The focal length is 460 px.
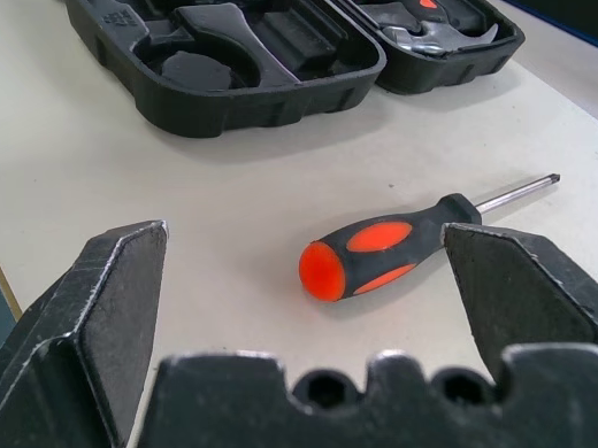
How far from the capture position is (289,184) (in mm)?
211

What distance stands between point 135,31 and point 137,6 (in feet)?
0.16

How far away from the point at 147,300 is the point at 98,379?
2.5 centimetres

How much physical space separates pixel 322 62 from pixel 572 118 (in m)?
0.17

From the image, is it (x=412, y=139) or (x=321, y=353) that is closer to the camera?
(x=321, y=353)

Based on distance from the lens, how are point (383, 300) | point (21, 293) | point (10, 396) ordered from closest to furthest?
point (10, 396) < point (21, 293) < point (383, 300)

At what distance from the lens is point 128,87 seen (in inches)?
8.15

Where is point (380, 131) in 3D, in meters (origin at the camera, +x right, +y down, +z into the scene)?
(0.046, -0.053, 0.263)

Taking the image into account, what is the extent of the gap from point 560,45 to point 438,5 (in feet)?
0.48

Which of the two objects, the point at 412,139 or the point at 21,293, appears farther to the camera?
the point at 412,139

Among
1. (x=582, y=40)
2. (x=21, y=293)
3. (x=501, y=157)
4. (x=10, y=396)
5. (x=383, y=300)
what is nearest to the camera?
(x=10, y=396)

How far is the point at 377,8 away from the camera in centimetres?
29.5

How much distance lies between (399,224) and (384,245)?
0.01 m

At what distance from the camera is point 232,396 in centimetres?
4.8

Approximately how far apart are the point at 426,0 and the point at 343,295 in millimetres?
235

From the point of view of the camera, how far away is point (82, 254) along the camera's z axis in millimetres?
72

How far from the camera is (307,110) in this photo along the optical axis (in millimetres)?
236

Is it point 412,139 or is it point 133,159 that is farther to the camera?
point 412,139

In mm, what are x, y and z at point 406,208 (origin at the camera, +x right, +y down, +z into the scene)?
(52, -8, 222)

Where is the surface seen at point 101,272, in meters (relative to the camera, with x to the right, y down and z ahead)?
(-0.030, 0.007, 0.067)

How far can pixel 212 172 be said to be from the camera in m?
0.20

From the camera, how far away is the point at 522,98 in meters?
0.31

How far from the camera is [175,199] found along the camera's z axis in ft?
0.60
